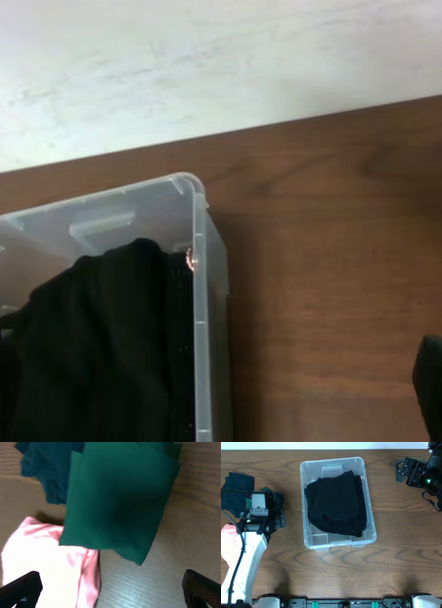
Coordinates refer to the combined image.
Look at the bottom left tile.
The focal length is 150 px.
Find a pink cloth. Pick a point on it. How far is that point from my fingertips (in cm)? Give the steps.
Where the fingertips would meet: at (106, 578), depth: about 9.5 cm
Pink cloth: at (43, 566), depth: about 22.5 cm
Forward = object depth - fingertip depth = 22.5 - 9.5 = 13.0 cm
Right of the fingertips: about -9.8 cm
Down from the fingertips: about 2.9 cm
Total distance = sqrt(forward^2 + right^2 + down^2) = sqrt(13.0^2 + (-9.8)^2 + 2.9^2) = 16.5 cm
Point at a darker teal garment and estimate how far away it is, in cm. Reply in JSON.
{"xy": [47, 465], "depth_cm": 26.2}
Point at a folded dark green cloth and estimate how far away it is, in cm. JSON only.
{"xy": [116, 497], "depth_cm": 18.1}
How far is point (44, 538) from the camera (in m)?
0.23
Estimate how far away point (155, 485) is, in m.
0.19
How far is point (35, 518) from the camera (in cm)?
29.8
